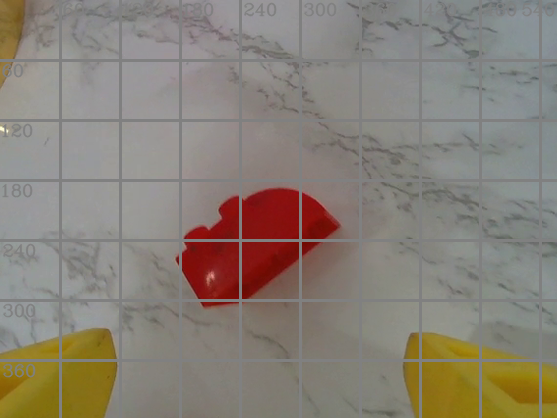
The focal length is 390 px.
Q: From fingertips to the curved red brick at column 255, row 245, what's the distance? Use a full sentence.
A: The distance separating the curved red brick at column 255, row 245 from the fingertips is 3.2 cm.
